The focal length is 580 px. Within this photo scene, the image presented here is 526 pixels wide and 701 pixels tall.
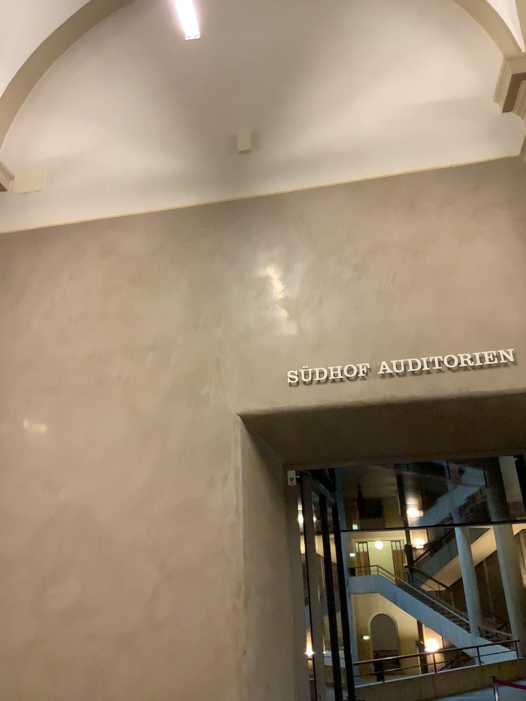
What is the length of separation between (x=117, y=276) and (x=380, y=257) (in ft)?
5.50

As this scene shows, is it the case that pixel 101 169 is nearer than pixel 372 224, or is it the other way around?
pixel 372 224

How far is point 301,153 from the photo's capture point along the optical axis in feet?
12.8

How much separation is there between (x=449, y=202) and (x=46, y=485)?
290 centimetres

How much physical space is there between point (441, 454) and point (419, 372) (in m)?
0.72

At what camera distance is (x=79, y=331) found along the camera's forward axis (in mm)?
3686

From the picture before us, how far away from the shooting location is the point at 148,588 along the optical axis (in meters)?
2.99

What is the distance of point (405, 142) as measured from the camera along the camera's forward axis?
379 cm

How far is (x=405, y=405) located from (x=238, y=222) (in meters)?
1.59

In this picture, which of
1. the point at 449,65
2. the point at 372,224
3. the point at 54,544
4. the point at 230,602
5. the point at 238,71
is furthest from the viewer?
the point at 238,71

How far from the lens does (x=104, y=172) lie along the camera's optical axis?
4.18m

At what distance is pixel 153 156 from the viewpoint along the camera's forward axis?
13.6 feet

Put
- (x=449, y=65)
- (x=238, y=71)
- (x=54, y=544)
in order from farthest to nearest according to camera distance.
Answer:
(x=238, y=71) > (x=449, y=65) > (x=54, y=544)

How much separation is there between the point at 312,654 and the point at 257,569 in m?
0.72

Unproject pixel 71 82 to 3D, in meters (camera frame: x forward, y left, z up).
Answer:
(4.64, 1.52, 2.08)

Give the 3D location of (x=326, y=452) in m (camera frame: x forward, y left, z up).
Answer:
(3.58, -0.39, -0.67)

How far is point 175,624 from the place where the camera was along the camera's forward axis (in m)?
2.90

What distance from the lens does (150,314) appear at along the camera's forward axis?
143 inches

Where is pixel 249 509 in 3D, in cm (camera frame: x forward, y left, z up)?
(323, 7, -92)

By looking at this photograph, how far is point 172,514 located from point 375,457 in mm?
1295

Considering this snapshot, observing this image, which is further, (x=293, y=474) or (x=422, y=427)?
(x=293, y=474)

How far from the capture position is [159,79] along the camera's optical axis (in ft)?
14.6

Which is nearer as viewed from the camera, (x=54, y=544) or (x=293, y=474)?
(x=54, y=544)
